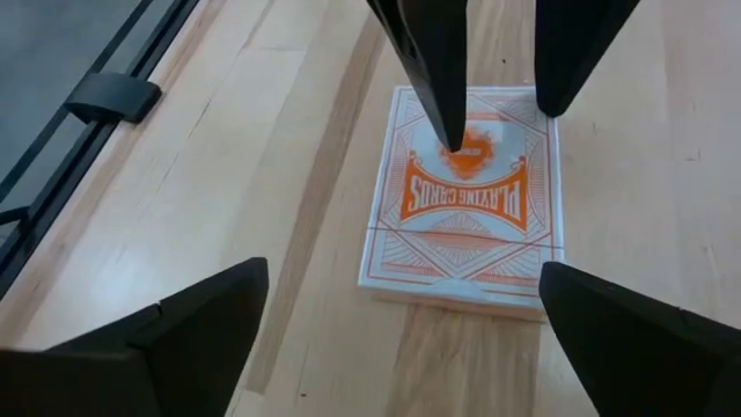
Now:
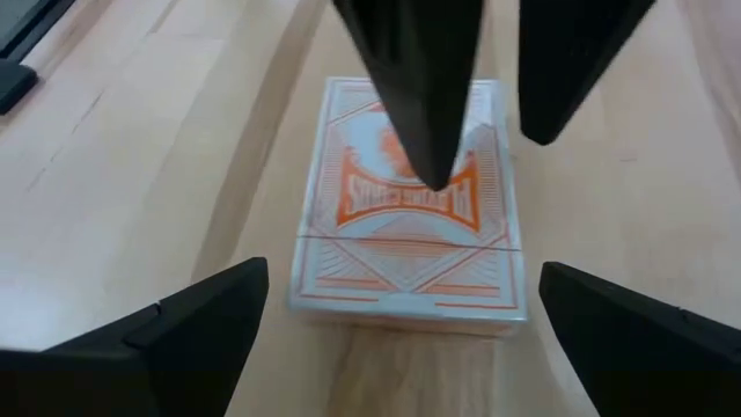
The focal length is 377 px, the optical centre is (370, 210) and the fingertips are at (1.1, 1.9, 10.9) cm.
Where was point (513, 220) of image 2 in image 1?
[558, 220]
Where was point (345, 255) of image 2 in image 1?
[406, 245]
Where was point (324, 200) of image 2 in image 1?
[390, 198]
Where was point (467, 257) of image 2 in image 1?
[513, 252]
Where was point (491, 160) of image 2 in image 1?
[541, 164]
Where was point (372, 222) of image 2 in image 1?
[430, 218]
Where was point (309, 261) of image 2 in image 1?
[376, 249]
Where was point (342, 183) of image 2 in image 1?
[405, 183]
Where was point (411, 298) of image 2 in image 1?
[461, 284]
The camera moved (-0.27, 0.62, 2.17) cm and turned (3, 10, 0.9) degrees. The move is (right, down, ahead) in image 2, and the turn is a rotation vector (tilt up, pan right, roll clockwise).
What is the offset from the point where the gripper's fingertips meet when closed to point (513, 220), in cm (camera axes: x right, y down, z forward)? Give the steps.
Match in image 1: (558, 220)
Lens distortion: small
With the camera's turn undone = (558, 220) rotated by (-3, -10, -0.9) degrees = (482, 236)
Parallax in x = 482 - 513 = -31 px
Pixels from centre = 482 - 370 = 112 px
Depth = (focal length * move right - pixels from centre * move ahead) / parallax = (377 * (-0.27) - 112 * 2.17) / (-31) = (-101.79 - 243.04) / (-31) = -344.83 / (-31) = 11.1 cm
Right of the camera = (x - centre x) * depth / focal length = (513 - 370) * 11.1 / 377 = 4.2 cm
Down from the camera = (y - centre y) * depth / focal length = (220 - 210) * 11.1 / 377 = 0.3 cm
From the fingertips = (right, down, depth) - fingertips = (4.2, 0.3, 11.1) - (1.1, 1.9, 10.9) = (3.1, -1.6, 0.2) cm
Between the fingers? maybe
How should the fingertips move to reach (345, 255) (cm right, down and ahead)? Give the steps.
Match in image 1: (406, 245)
Lens distortion: small
With the camera's turn undone = (406, 245) rotated by (-3, -10, -0.9) degrees = (341, 265)
Parallax in y = 265 - 255 = 10 px
Pixels from centre = 265 - 210 = 55 px
Depth = (focal length * move down - pixels from centre * move ahead) / parallax = (377 * 0.62 - 55 * 2.17) / 10 = (233.74 - 119.35) / 10 = 114.39 / 10 = 11.4 cm
Right of the camera = (x - centre x) * depth / focal length = (345 - 370) * 11.4 / 377 = -0.8 cm
Down from the camera = (y - centre y) * depth / focal length = (255 - 210) * 11.4 / 377 = 1.4 cm
From the fingertips = (right, down, depth) - fingertips = (-0.8, 1.4, 11.4) - (1.1, 1.9, 10.9) = (-1.9, -0.5, 0.5) cm
Between the fingers? maybe
